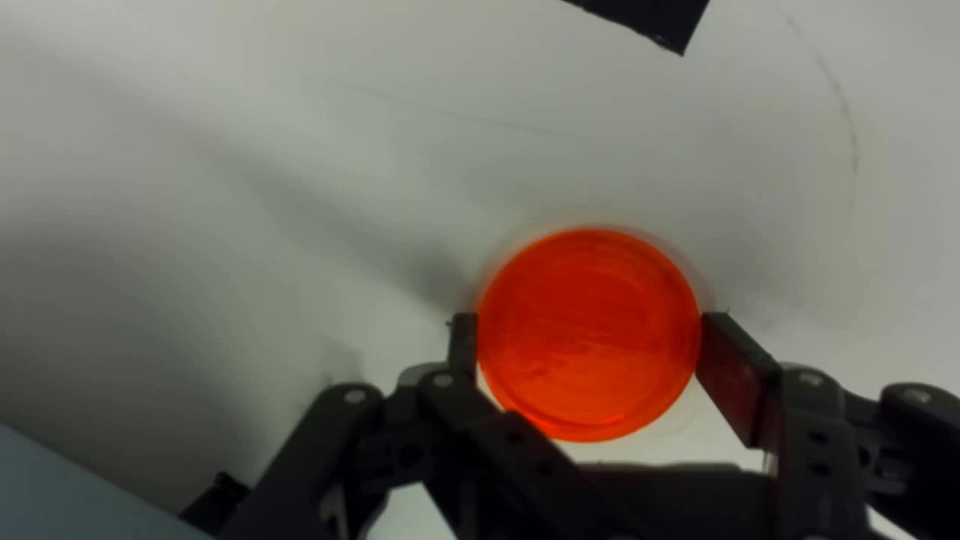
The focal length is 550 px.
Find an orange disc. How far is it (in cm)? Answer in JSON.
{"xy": [589, 300], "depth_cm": 16.0}
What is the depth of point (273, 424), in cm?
18.2
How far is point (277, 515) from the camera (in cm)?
8.4
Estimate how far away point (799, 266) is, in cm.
16.2
